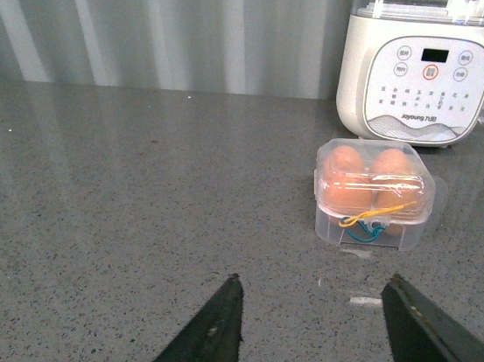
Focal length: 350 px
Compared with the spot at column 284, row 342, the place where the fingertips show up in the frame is higher.
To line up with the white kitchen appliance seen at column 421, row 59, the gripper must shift right.
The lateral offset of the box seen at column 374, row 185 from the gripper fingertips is 7.1 cm right.
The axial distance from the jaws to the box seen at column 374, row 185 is 18.9 cm.
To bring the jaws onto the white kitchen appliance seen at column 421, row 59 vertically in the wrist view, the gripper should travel 2.0 cm up.
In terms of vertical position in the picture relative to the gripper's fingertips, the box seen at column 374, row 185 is further up.
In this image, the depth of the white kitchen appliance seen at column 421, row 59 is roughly 43.2 cm.
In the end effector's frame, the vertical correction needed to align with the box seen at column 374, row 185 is 5.8 cm down.
